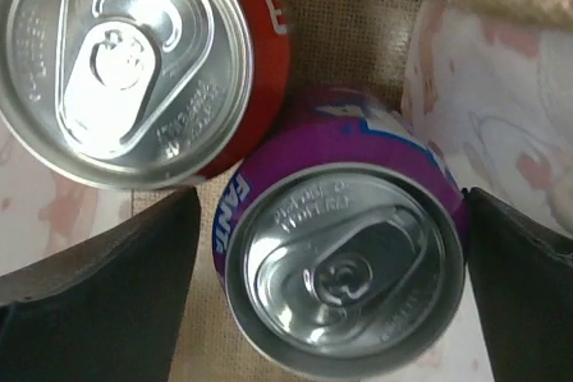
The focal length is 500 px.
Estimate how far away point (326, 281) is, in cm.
10.9
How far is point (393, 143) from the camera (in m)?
0.113
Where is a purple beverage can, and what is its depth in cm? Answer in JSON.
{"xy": [342, 217], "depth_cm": 10.7}
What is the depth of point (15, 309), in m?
0.065
